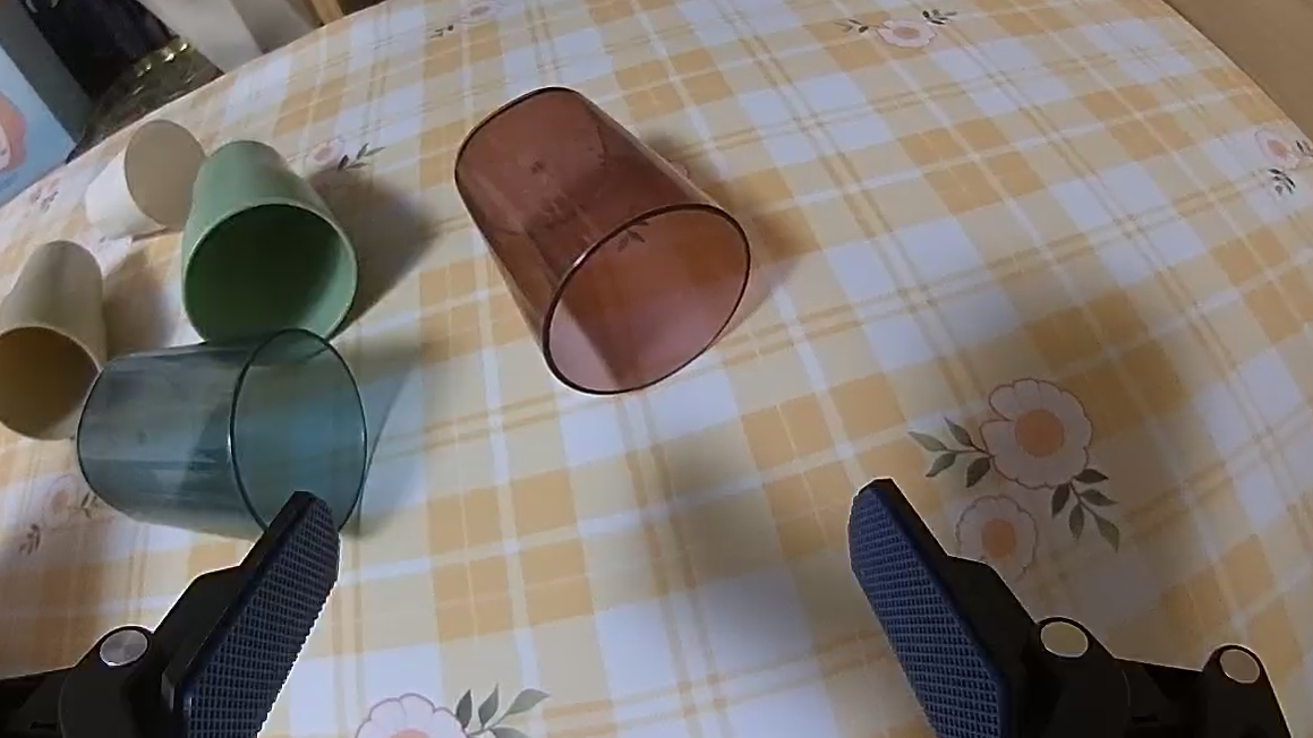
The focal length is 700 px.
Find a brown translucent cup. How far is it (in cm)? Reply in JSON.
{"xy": [627, 273], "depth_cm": 19.2}
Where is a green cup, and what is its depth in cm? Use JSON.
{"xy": [267, 263], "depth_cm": 28.8}
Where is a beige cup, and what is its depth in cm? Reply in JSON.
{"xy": [47, 375], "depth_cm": 28.5}
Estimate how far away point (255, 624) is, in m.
0.080
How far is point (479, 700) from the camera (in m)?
0.178
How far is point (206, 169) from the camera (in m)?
0.288
